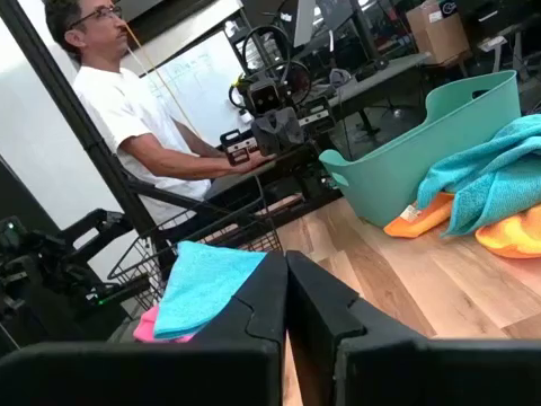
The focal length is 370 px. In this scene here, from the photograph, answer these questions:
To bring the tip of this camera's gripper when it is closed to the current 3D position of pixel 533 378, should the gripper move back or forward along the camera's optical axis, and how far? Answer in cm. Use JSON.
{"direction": "back", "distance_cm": 7.3}

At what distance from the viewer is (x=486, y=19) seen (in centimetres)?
213.6

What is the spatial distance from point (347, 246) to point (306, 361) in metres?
0.496

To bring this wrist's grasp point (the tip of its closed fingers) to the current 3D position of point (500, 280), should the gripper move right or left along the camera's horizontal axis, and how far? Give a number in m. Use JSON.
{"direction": "right", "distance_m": 0.213}

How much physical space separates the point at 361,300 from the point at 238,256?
1.510 feet

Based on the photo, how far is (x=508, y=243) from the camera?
0.380 m

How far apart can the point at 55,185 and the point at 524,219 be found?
126.67 inches

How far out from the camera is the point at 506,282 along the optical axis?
351mm

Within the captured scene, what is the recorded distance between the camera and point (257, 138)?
57.8 cm

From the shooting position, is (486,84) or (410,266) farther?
(486,84)

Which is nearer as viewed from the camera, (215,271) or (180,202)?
(215,271)

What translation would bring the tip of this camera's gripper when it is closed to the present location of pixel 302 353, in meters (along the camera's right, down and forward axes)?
(0.002, 0.015, -0.026)

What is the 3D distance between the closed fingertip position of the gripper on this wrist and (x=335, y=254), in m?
0.462

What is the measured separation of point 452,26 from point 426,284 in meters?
2.423

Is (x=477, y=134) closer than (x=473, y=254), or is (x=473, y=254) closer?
(x=473, y=254)

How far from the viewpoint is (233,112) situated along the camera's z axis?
3.671m

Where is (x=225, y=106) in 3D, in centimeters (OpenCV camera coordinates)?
(-45.2, -96.9, 367.5)

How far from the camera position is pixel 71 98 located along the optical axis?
70.4cm

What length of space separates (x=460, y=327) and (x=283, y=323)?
321 mm

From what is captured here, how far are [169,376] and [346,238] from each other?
1.866 feet

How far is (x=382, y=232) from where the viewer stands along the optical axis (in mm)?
547

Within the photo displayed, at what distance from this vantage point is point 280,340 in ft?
0.198

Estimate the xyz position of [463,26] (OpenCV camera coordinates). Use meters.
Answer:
(1.169, -1.071, 2.270)

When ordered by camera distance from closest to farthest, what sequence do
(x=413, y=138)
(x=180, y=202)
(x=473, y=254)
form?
(x=473, y=254)
(x=413, y=138)
(x=180, y=202)

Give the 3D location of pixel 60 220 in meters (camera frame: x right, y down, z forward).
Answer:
(-1.706, 0.141, 2.878)

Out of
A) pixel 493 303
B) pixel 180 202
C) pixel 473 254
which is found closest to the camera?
pixel 493 303

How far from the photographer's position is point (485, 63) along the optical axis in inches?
90.49
